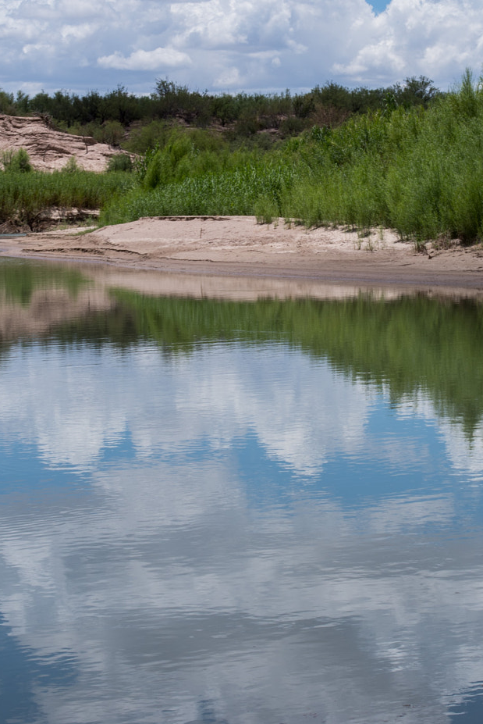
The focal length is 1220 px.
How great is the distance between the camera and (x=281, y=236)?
1058 inches

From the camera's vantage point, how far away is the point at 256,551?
17.4 feet

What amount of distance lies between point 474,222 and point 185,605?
731 inches

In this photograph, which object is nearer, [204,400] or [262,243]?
[204,400]

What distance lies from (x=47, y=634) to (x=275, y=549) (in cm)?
122

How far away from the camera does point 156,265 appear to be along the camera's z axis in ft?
88.0

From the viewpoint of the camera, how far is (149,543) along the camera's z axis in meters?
5.51

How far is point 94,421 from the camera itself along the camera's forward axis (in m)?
8.51

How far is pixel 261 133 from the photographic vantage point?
71.9 m

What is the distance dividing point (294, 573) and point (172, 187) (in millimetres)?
30188

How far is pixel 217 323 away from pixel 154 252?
14.4 m

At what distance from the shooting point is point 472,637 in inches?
166

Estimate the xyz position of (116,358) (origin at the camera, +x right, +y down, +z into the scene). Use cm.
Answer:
(-117, -3, 1165)

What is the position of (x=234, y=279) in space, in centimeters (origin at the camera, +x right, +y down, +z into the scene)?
(-13, -157, 2343)

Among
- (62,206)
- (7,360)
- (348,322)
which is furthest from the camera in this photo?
(62,206)

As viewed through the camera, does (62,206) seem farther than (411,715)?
Yes

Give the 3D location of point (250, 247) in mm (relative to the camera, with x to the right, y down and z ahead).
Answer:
(196, -2528, 26876)

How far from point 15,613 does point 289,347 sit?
761 cm

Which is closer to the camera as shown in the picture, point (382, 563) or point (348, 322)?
point (382, 563)

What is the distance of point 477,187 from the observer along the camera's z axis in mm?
21822

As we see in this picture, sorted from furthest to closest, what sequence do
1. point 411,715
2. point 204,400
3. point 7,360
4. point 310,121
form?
point 310,121 → point 7,360 → point 204,400 → point 411,715

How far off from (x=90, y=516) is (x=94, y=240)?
27.5 meters

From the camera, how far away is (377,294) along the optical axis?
18882 millimetres
